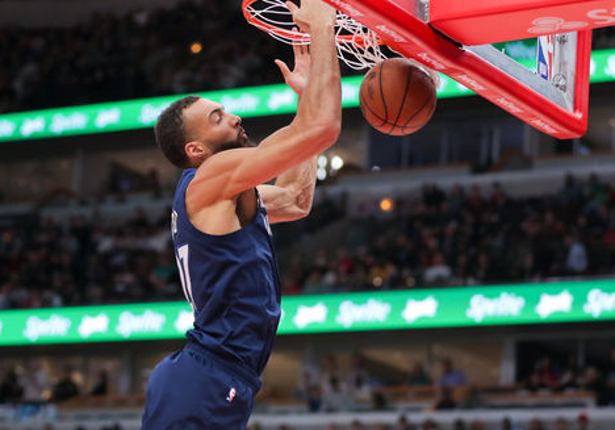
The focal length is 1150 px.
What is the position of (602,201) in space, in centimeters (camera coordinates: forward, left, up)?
(1902, -486, 22)

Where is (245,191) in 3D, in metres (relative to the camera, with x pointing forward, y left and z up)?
(3.73, 0.20, 0.08)

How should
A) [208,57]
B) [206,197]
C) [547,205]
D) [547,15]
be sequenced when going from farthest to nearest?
[208,57] → [547,205] → [547,15] → [206,197]

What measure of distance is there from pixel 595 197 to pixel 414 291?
3.46 m

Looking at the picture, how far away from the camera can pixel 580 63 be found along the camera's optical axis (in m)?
5.36

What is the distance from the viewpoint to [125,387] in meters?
24.5

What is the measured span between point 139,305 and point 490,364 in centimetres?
656

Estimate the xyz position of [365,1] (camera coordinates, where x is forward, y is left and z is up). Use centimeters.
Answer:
(416, -21, 77)

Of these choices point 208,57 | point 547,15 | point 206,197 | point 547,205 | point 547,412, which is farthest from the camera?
point 208,57

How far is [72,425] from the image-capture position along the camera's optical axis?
2028 centimetres

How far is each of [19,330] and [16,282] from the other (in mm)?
1428

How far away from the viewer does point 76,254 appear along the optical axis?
75.2ft

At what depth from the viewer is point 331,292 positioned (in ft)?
63.8

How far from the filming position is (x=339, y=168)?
23862mm

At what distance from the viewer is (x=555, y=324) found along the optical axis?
19.9m

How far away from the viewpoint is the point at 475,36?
4.58 m

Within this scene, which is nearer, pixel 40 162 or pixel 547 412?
pixel 547 412

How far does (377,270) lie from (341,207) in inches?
131

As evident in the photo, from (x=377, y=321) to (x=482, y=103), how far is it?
6.13 m

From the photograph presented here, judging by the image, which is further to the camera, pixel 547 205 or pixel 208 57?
pixel 208 57

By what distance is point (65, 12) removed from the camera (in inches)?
1148

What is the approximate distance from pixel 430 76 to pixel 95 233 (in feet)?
63.6
